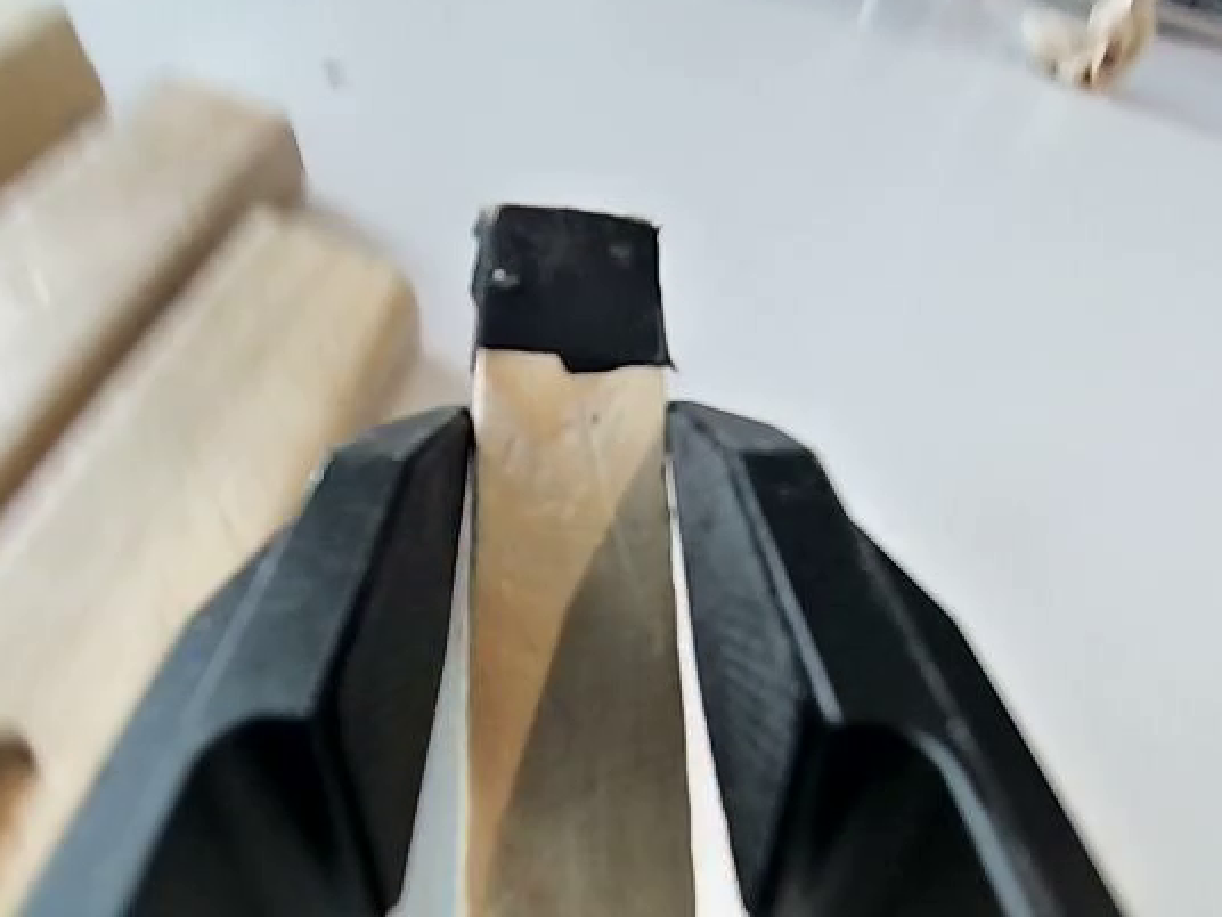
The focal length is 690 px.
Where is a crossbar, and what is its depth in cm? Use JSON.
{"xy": [566, 288], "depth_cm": 11.5}
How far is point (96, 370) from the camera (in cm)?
11.7
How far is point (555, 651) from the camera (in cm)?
8.9
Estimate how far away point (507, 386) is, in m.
0.10
